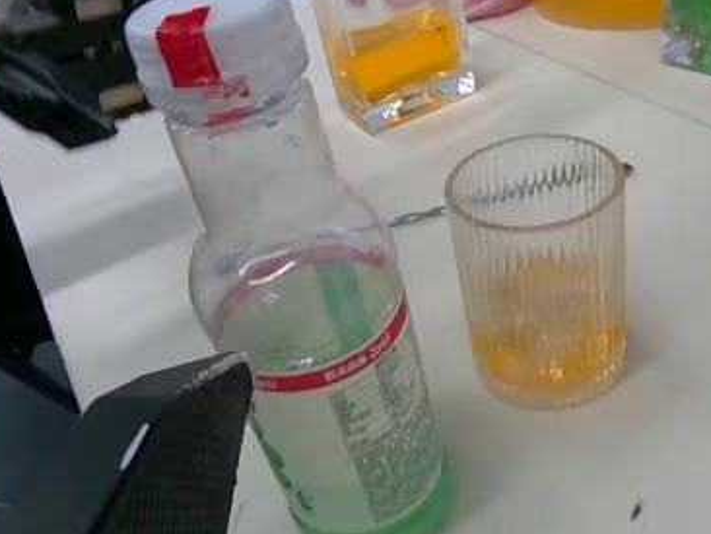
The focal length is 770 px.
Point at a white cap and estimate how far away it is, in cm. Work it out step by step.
Pixel: (218, 43)
Endpoints: (138, 74), (295, 22)
Apparent span = √((295 - 138)² + (74 - 22)²) = 165 px
Physical span ≈ 3.8 cm
Depth = focal length × physical span / apparent span = 770 × 3.8 / 165 = 17.7 cm
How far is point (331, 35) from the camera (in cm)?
51.1
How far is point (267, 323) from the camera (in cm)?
20.3
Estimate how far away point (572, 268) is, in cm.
27.4
